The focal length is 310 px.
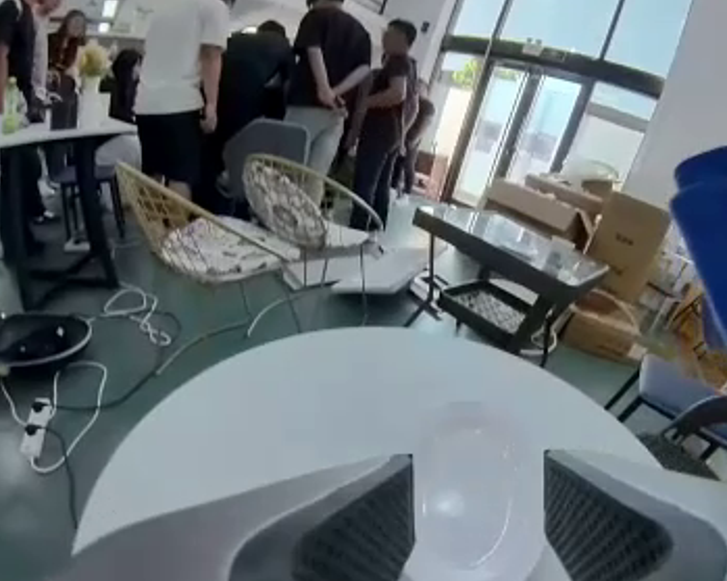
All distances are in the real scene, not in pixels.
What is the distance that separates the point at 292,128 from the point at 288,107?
594mm

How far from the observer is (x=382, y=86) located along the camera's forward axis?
6.753 ft

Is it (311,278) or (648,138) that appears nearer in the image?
(311,278)

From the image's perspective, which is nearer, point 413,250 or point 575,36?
point 413,250

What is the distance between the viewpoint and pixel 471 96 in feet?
13.779

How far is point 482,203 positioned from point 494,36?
328.0 cm

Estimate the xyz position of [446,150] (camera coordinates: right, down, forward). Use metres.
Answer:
(1.220, -2.269, 4.739)

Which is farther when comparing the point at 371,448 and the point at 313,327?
the point at 313,327

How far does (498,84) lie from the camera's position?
389.1 centimetres

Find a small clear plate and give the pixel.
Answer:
[471, 559]

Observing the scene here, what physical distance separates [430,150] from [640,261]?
370.1 cm

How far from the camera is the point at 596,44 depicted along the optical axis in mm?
2727

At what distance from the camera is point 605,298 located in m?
1.999

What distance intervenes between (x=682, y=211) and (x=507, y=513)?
0.247 m

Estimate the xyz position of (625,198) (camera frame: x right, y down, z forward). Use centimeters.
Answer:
(203.0, -80.2, 188.3)

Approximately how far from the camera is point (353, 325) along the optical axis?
5.061ft

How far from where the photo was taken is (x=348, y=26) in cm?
168.7

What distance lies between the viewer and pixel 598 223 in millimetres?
2092
